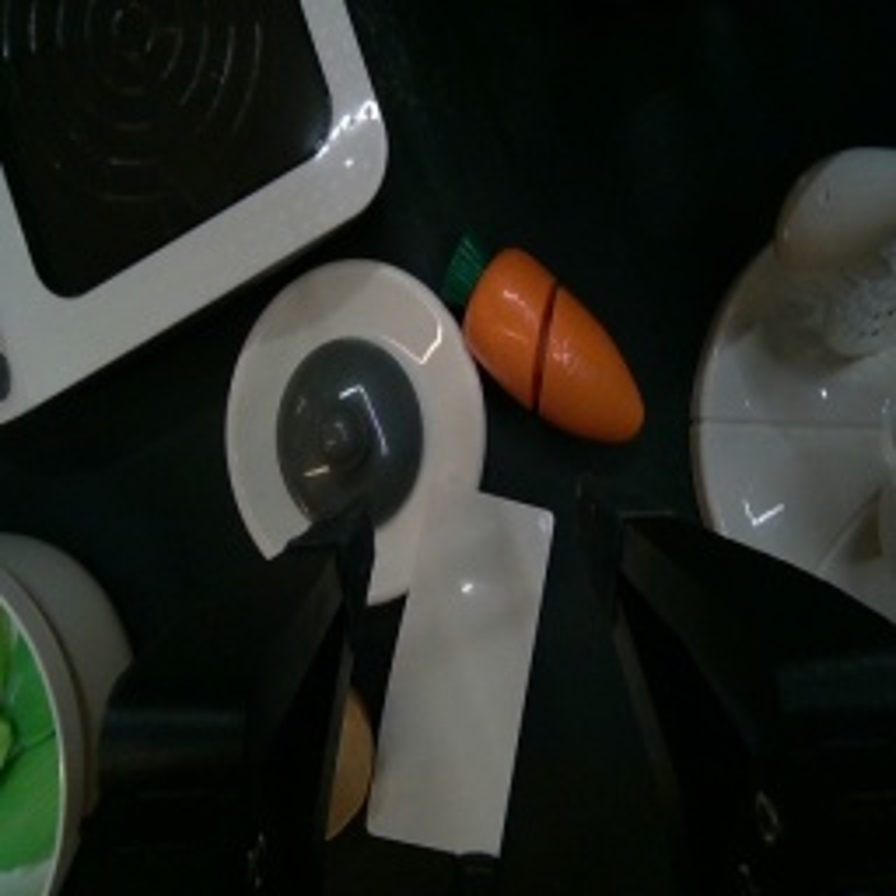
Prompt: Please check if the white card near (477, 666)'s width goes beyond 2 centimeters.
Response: Yes

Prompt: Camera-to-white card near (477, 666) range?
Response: I'd estimate 21.7 centimeters.

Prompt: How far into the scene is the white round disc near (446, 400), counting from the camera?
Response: I'd say 21.4 centimeters.

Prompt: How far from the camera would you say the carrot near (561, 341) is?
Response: Approximately 19.9 centimeters.

